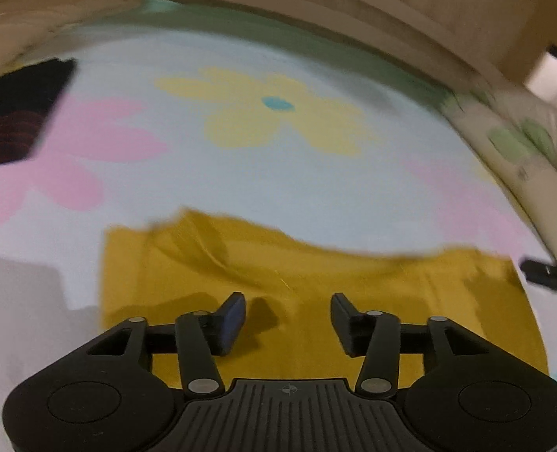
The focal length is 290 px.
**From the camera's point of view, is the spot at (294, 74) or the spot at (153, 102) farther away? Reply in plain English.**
the spot at (294, 74)

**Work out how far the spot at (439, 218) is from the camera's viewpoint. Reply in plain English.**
Somewhere near 0.346 m.

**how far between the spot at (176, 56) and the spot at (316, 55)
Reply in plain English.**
Around 0.383 m.

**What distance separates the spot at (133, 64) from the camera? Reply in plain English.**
It's roughly 0.380 m from the lens.

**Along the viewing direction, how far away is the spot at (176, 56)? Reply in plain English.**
Maybe 0.434 m.

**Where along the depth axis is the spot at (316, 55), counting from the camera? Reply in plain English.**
I'd say 0.656 m.

